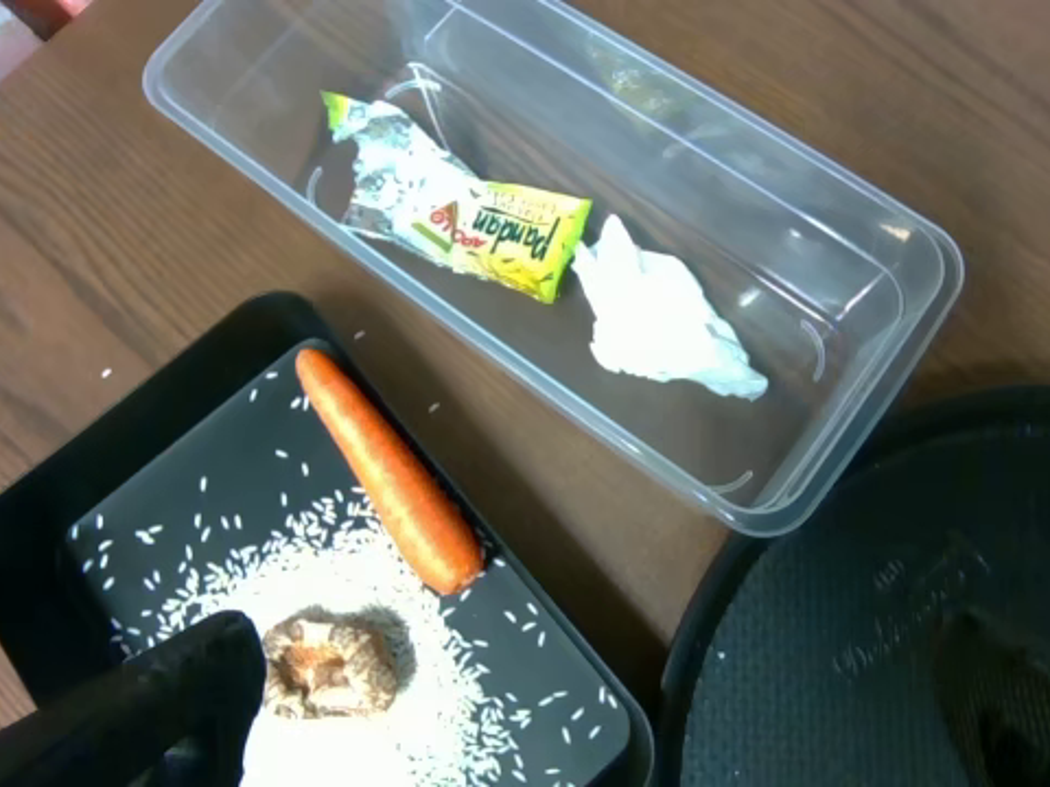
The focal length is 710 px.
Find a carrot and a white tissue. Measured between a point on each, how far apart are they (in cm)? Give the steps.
Carrot: pixel (421, 517), depth ≈ 30.7 cm
White tissue: pixel (663, 339), depth ≈ 31.2 cm
Difference in the image plane ≈ 13.0 cm
Depth difference = 31.2 - 30.7 = 0.5 cm
Straight-line distance = √(difference in the image plane² + depth difference²) = √(13.0² + 0.5²) = 13.0 cm
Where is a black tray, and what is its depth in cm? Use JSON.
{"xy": [60, 621], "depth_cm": 32.3}
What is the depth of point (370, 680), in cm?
29.2
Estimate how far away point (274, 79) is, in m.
0.348
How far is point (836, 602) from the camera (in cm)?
30.5
